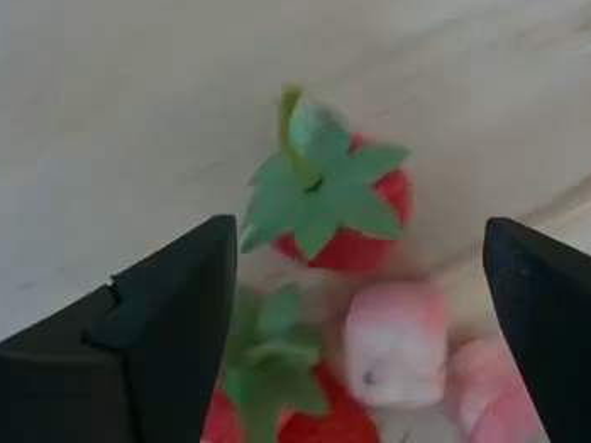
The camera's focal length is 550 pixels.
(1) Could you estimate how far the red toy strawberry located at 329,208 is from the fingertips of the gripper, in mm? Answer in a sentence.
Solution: The straight-line distance between the gripper tips and the red toy strawberry located at 329,208 is 10 mm.
